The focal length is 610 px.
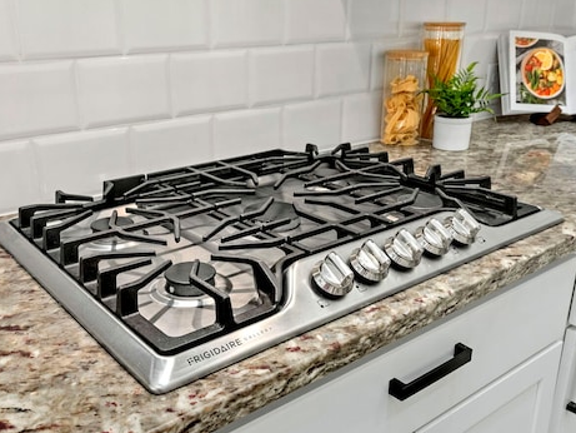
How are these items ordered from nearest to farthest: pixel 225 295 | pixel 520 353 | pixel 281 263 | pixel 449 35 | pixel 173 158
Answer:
1. pixel 225 295
2. pixel 281 263
3. pixel 520 353
4. pixel 173 158
5. pixel 449 35

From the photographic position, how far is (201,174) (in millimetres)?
1160

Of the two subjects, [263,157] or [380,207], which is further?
[263,157]

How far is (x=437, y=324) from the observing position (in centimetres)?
85

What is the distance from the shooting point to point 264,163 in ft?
4.20

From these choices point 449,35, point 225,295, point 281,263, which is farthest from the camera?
point 449,35

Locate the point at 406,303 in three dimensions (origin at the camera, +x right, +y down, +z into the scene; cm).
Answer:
(15, 11, 78)

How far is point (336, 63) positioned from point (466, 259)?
75 centimetres

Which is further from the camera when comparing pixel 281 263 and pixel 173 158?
pixel 173 158

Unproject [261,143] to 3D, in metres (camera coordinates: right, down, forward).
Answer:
(-0.06, -0.17, 1.41)

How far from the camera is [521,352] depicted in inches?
40.8

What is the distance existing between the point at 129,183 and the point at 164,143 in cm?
17

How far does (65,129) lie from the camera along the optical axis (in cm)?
111

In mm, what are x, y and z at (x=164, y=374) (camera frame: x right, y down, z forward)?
(-121, 155, 597)

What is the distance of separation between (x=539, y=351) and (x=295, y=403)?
0.59 metres

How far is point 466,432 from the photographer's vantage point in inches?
38.6

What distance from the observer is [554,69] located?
6.32ft

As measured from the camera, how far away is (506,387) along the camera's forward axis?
1.02 meters

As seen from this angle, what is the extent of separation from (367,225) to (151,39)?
0.56m

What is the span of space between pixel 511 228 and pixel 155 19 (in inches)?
29.4

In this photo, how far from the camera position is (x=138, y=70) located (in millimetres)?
1169

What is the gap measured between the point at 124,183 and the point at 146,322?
0.48 meters

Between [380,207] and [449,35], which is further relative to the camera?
[449,35]
